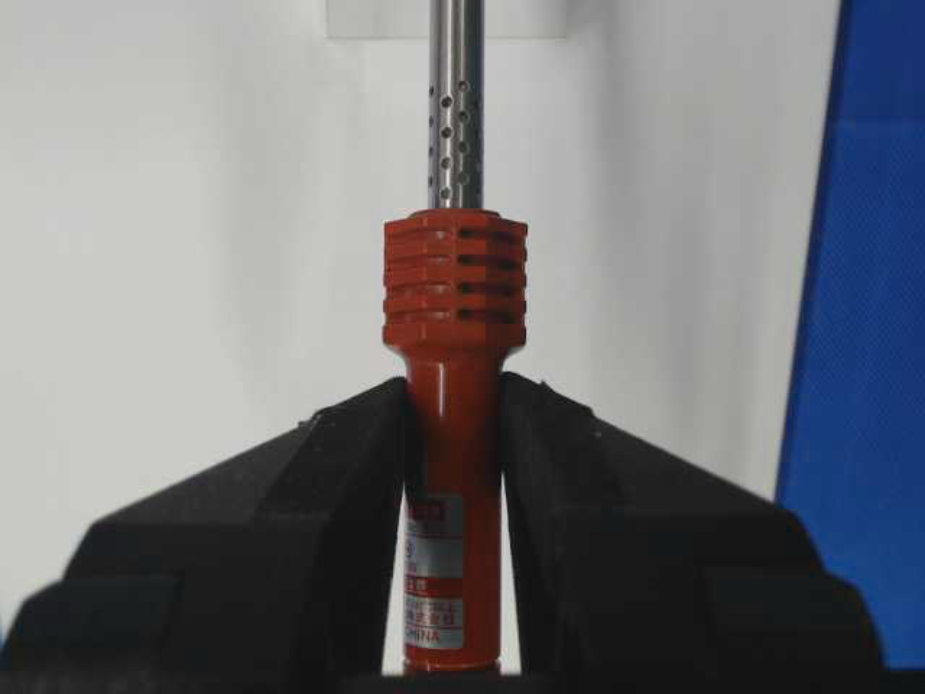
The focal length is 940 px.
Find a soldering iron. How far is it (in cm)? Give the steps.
Location: (453, 362)
Opposite edges: (384, 336), (524, 338)
Span in pixels = sqrt((524 - 384)**2 + (338 - 336)**2) = 140 px
Physical span ~ 2.3 cm
Depth = focal length * physical span / span in pixels = 940 * 2.3 / 140 = 15.4 cm
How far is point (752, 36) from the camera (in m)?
0.240
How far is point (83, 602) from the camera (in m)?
0.072
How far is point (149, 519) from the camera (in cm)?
8.2
